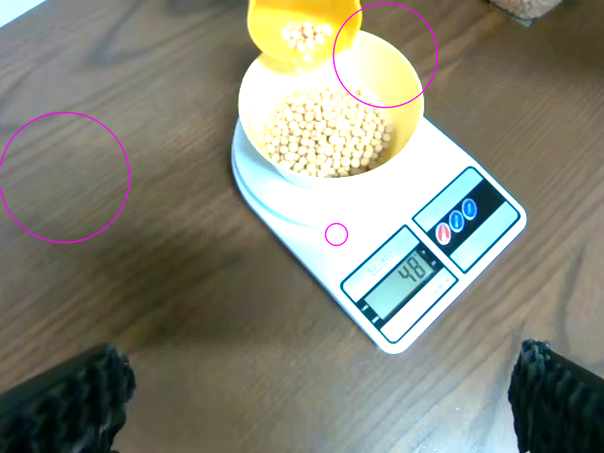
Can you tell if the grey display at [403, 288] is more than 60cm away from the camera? No
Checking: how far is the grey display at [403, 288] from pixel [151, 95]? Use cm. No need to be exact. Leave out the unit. 28
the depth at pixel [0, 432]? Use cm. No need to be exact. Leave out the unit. 6
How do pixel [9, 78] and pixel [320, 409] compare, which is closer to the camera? pixel [320, 409]
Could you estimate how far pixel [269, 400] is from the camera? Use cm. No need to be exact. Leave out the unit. 27
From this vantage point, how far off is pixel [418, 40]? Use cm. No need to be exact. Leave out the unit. 38
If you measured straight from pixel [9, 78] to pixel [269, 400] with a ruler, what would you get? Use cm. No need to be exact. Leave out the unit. 38
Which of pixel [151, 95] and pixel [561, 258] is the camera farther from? pixel [151, 95]
